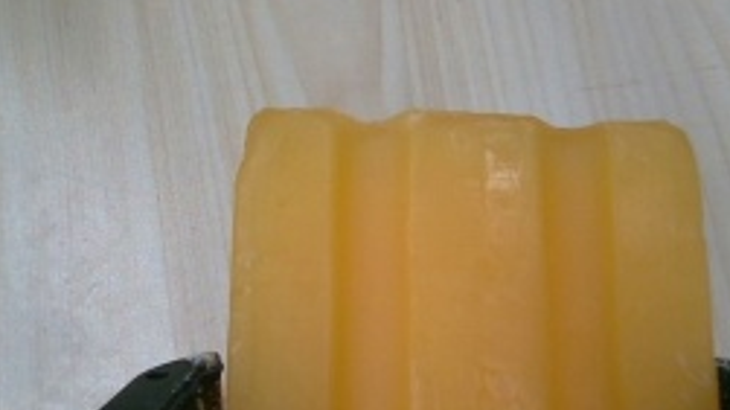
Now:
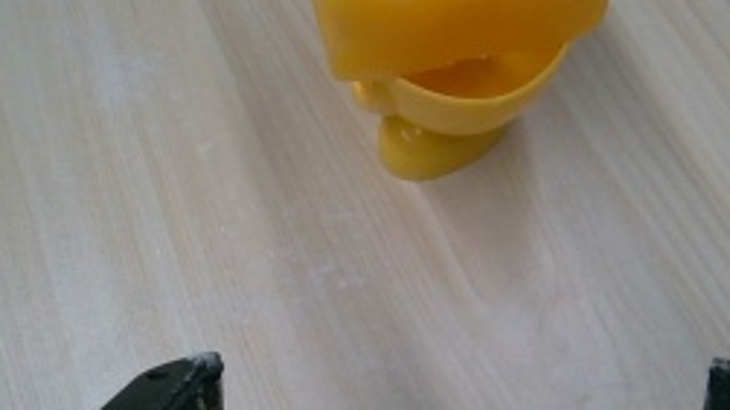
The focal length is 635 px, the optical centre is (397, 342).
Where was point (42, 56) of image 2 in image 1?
out of view
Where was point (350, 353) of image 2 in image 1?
out of view
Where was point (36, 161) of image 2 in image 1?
out of view
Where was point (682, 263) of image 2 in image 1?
out of view
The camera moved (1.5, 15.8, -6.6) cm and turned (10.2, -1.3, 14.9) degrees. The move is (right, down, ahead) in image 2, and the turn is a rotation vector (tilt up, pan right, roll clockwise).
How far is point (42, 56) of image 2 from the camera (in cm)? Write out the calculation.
Match in image 1: out of view, so can't triangulate
Depth ≈ 24.0 cm
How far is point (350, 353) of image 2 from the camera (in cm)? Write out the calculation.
Match in image 1: out of view, so can't triangulate
Depth ≈ 19.2 cm
